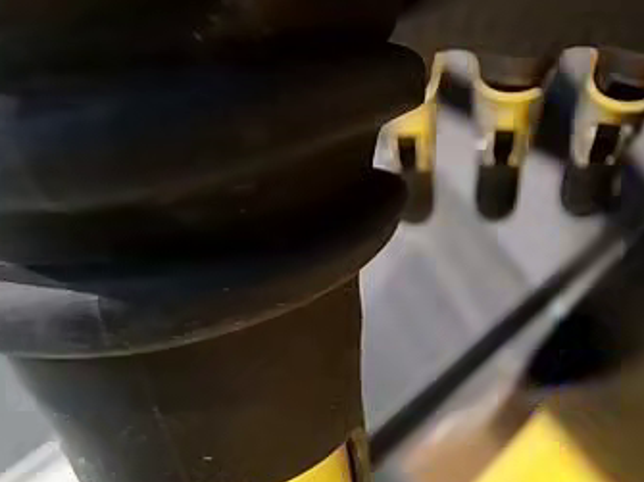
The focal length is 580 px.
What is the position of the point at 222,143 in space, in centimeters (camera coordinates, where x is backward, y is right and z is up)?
(-5.2, -0.8, 0.8)

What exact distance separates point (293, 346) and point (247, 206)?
0.061ft

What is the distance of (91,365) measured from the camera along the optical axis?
0.208ft

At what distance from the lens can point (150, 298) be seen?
0.186 feet

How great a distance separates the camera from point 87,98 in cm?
5.0

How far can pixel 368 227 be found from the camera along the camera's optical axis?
0.067m

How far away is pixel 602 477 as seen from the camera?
11.5 cm

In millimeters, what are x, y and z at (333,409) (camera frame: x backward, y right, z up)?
(-75, 2, -22)

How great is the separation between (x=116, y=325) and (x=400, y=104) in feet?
0.119

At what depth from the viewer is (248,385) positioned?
67mm

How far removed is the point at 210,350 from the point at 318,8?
0.118 feet

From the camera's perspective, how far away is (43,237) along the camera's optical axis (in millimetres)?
58

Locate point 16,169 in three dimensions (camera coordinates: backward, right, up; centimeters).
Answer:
(-5.1, -2.3, 0.5)

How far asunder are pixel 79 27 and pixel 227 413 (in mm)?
41

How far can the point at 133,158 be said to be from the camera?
0.050m

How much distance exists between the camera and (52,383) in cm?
6.6

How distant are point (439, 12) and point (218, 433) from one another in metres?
0.058
